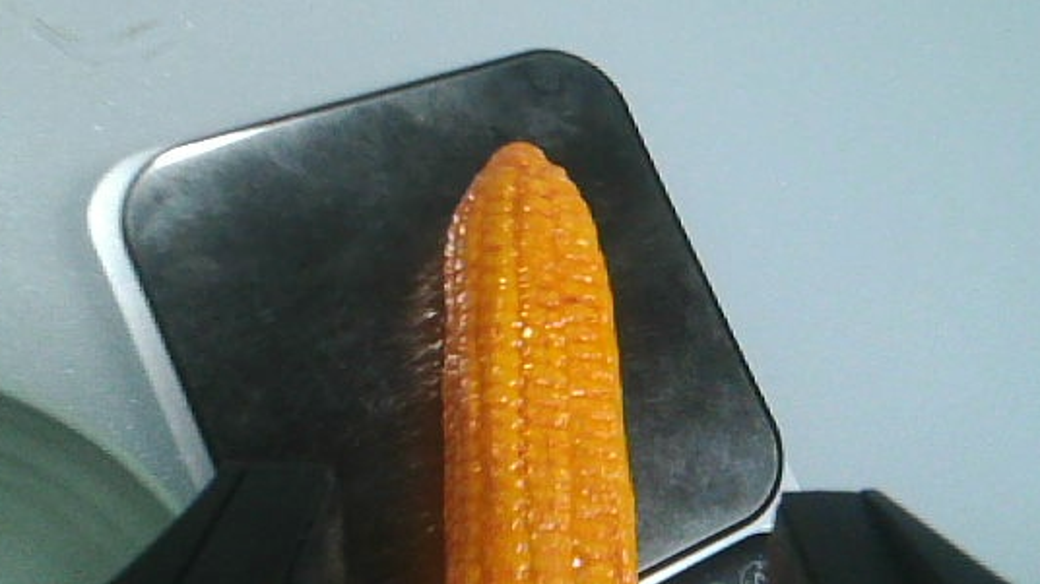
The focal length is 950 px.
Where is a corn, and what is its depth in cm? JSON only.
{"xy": [536, 437], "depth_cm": 19.6}
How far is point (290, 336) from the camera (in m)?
0.224
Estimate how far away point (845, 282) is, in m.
0.320
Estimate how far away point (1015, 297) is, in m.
0.339
